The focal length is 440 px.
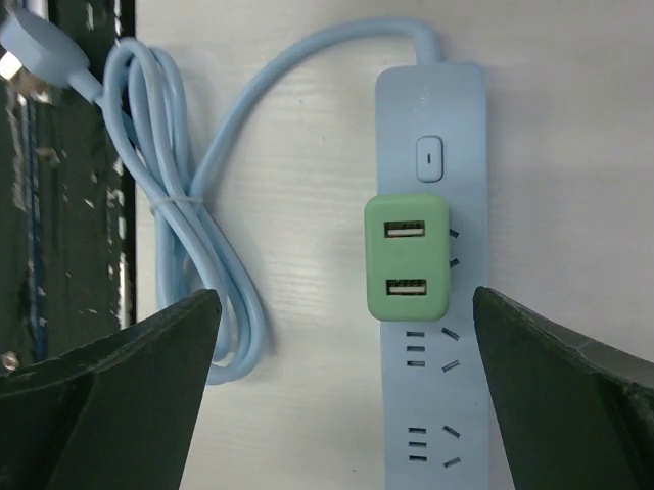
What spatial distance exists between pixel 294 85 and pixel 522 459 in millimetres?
184

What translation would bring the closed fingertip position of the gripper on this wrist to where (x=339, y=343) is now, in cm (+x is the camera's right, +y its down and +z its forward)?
(0.1, 3.2, 7.1)

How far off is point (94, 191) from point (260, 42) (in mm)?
125

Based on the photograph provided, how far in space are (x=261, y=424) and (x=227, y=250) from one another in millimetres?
94

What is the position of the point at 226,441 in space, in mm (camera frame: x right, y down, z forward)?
(-55, 108, 243)

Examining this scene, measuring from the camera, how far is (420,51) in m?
0.184

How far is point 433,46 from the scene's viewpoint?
0.182 meters

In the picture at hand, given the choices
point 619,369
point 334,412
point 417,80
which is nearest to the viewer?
point 619,369

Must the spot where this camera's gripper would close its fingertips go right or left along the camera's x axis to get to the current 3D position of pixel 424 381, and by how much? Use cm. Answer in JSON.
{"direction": "right", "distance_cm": 3.5}

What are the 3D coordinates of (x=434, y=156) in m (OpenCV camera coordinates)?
(0.043, -0.035, 0.173)

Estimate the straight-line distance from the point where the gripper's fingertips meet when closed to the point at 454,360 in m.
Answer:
0.062

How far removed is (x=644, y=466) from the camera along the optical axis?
0.202 feet

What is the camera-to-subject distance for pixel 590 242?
0.608 feet

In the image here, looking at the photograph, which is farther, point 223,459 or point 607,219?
point 223,459

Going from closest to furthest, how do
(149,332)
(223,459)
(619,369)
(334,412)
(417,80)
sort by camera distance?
(619,369) < (149,332) < (417,80) < (334,412) < (223,459)

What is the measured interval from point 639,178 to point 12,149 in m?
0.326

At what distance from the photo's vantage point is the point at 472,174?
171 millimetres

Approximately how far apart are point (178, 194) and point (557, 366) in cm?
18.4

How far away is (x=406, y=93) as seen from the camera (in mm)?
175

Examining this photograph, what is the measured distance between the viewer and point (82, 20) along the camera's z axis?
0.810ft

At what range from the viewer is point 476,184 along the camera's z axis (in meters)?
0.171

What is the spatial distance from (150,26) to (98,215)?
10.7 cm

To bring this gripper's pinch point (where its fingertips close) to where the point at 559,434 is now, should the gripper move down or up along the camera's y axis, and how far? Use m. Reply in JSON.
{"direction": "down", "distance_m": 0.021}

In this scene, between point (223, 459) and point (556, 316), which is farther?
point (223, 459)

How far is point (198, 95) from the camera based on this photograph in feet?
0.761

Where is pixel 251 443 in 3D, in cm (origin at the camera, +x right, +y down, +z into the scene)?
(-4.0, 10.7, 23.9)

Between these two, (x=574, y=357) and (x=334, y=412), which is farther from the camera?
(x=334, y=412)
